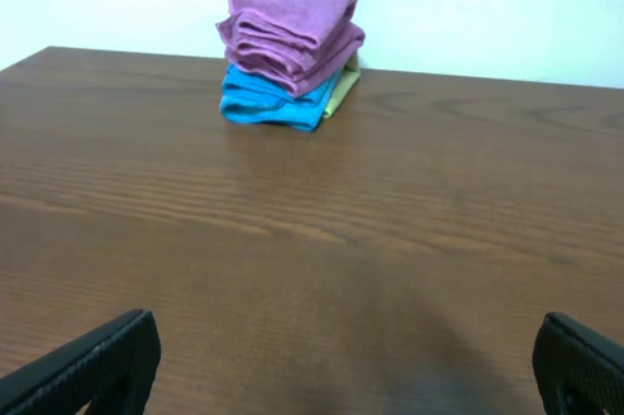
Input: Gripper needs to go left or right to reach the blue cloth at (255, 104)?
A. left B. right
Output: A. left
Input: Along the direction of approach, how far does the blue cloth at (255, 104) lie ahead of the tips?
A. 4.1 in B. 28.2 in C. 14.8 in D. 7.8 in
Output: C. 14.8 in
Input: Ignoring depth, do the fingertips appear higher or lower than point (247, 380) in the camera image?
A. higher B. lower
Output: A. higher
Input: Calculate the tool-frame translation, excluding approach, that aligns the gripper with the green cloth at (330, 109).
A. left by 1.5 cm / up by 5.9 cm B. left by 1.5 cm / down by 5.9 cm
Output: B. left by 1.5 cm / down by 5.9 cm
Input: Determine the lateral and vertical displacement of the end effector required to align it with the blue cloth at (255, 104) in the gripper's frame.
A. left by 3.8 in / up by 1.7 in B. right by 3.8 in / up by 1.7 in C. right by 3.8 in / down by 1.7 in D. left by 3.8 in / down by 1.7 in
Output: D. left by 3.8 in / down by 1.7 in
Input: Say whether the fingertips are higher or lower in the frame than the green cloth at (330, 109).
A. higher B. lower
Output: B. lower
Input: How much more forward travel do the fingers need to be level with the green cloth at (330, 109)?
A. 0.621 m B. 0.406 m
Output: B. 0.406 m
